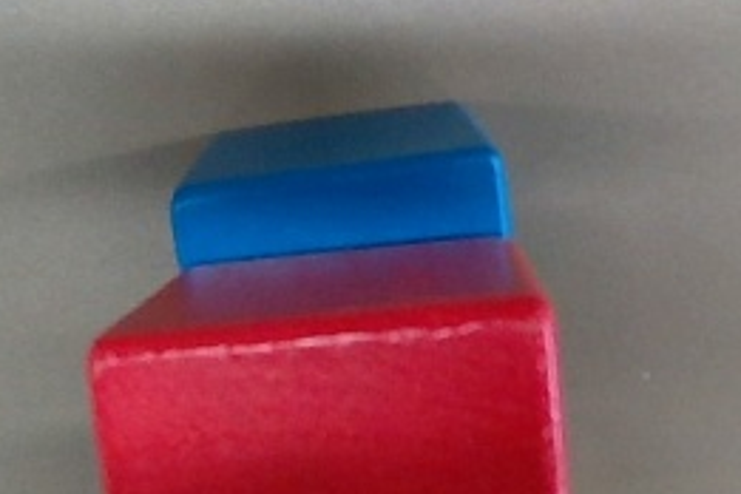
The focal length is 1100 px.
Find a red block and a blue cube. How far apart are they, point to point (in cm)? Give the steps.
Red block: at (327, 427), depth ~ 11.9 cm
Blue cube: at (398, 174), depth ~ 16.0 cm
Difference across the image ~ 2.9 cm
Depth difference = 16.0 - 11.9 = 4.1 cm
Straight-line distance = sqrt(difference across the image**2 + depth difference**2) = sqrt(2.9**2 + 4.1**2) = 5.0 cm
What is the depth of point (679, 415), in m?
0.227
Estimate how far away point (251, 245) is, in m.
0.159
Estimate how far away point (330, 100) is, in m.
0.206
